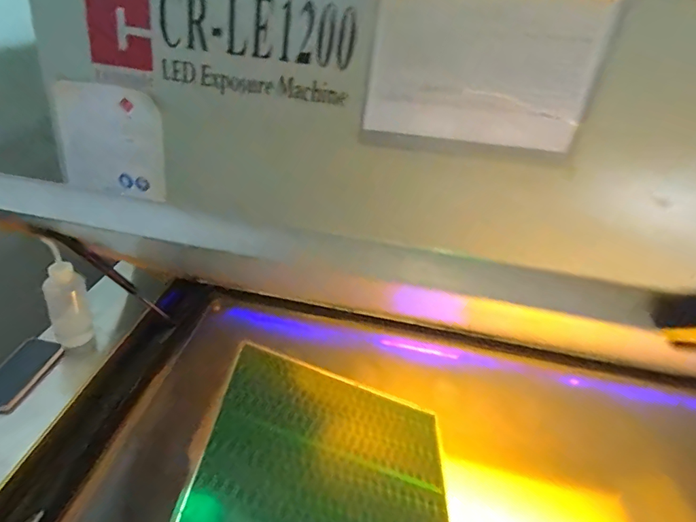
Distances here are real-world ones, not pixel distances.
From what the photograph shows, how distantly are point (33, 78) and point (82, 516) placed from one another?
81.2cm

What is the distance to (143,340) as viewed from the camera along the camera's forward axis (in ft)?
2.932

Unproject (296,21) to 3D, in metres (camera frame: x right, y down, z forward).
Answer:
(-0.077, -0.347, 0.667)

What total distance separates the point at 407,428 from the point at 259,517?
1.073ft

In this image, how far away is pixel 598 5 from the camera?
64.3 centimetres

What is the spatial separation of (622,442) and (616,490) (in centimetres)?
11.2

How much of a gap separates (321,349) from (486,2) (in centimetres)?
82.6

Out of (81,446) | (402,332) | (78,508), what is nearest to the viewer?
(78,508)

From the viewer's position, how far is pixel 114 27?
26.72 inches

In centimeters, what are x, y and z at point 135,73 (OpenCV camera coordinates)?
(-34.1, -30.0, 70.2)

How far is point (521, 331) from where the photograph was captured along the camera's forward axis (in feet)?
4.011

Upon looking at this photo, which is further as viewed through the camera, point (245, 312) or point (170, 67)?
point (245, 312)

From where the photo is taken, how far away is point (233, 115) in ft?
2.485

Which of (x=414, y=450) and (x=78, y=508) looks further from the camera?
(x=414, y=450)

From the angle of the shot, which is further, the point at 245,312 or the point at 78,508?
the point at 245,312

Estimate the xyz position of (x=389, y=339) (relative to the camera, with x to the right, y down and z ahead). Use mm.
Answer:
(101, 207, 1233)

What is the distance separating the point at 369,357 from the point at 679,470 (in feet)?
2.362

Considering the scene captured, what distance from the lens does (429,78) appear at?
2.330ft

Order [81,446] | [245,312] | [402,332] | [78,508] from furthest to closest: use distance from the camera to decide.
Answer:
[402,332]
[245,312]
[81,446]
[78,508]

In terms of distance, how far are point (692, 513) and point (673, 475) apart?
0.076m

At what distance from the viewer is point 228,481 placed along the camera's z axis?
23.91 inches

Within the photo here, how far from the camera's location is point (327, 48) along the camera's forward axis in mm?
682

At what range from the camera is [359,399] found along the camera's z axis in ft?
2.742
